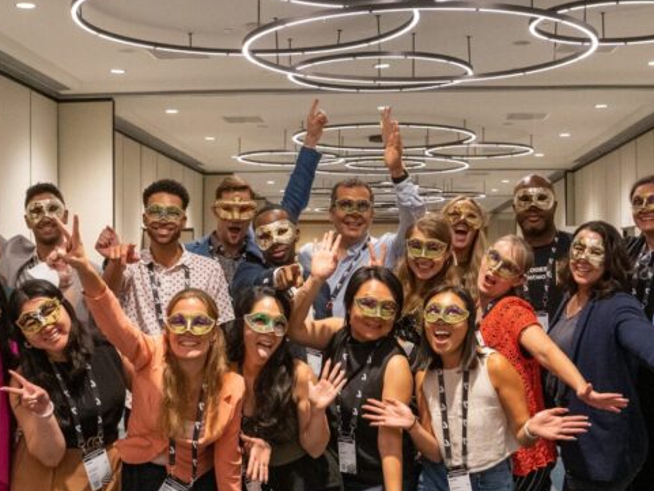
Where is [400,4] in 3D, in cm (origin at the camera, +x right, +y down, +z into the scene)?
(53, -173, 746)

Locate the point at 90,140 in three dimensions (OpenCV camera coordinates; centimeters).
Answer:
(-311, -137, 1352)

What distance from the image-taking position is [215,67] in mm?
12113

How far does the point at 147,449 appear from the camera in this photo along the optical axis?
3.35 metres

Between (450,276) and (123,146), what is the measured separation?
1270cm

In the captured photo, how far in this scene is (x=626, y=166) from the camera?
17.1m

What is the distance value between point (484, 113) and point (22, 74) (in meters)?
6.34

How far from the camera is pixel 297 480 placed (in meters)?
3.48

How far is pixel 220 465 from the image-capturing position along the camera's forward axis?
3379mm

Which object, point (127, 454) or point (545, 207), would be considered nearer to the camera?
point (127, 454)

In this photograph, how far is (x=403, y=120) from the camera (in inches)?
595

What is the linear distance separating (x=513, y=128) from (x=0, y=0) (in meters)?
8.94

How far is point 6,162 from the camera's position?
1171cm

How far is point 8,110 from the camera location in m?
11.8

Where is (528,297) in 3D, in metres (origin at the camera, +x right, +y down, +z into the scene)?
(0.88, 0.23, 4.42)

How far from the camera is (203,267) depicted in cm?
407

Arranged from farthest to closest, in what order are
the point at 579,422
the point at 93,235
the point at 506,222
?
1. the point at 506,222
2. the point at 93,235
3. the point at 579,422

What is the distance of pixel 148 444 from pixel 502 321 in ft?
4.41

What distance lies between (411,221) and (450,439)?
142cm

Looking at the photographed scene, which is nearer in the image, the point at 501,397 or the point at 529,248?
the point at 501,397

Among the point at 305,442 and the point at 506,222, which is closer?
the point at 305,442

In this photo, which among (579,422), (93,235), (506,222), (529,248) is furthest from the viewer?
(506,222)

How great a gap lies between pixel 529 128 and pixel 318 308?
40.1 ft
